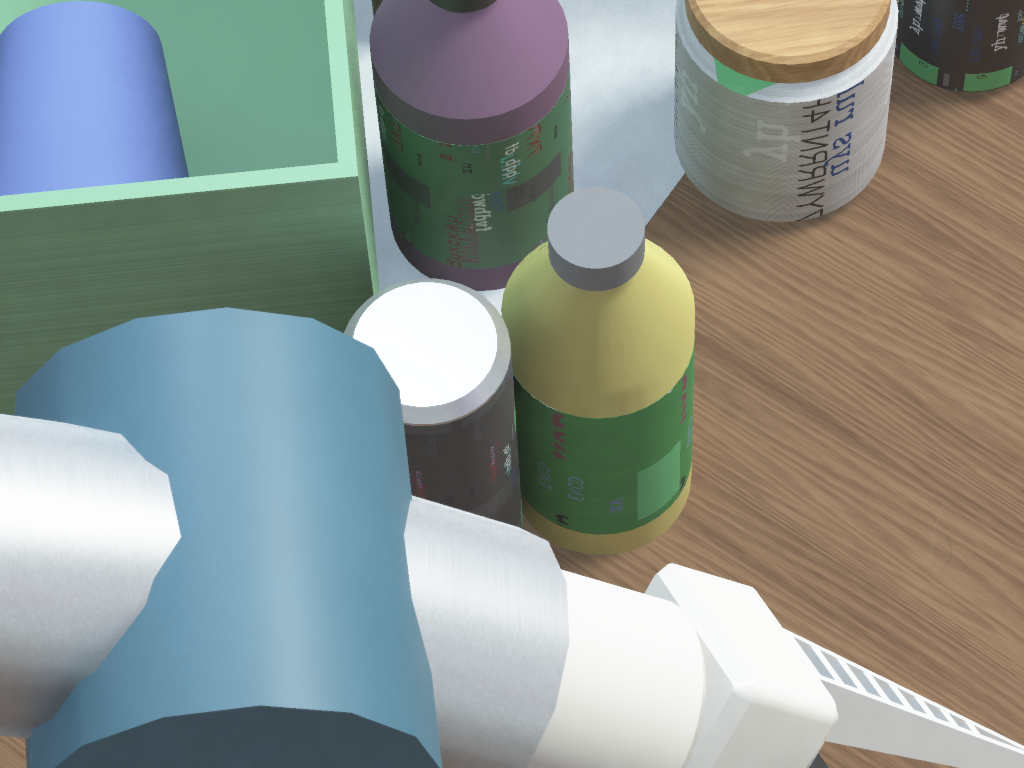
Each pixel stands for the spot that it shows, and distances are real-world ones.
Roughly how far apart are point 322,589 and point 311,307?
40.2cm

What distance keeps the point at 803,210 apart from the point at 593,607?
464 millimetres

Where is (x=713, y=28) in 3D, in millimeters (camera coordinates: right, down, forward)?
(68, -120, 1144)

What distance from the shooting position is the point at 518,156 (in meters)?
1.15

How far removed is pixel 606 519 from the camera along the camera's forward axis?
1.13 meters

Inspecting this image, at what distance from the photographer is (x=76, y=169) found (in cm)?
114.2

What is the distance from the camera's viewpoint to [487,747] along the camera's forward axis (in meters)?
0.74

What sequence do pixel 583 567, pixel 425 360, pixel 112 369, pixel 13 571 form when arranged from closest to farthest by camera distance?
pixel 13 571
pixel 112 369
pixel 425 360
pixel 583 567

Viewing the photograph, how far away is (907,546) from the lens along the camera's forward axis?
1.15 metres

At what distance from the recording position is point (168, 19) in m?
1.27

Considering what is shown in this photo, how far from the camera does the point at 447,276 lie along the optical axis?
1.21m

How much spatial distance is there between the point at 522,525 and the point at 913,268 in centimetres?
17.9

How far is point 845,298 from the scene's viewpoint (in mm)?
1205

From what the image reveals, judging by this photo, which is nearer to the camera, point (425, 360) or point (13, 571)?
point (13, 571)

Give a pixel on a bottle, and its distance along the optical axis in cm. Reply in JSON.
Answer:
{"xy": [601, 377], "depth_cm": 105.9}

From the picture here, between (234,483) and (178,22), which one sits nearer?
(234,483)

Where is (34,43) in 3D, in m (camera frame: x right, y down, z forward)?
(-0.167, -0.119, 1.182)

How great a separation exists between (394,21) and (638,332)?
14.8 centimetres
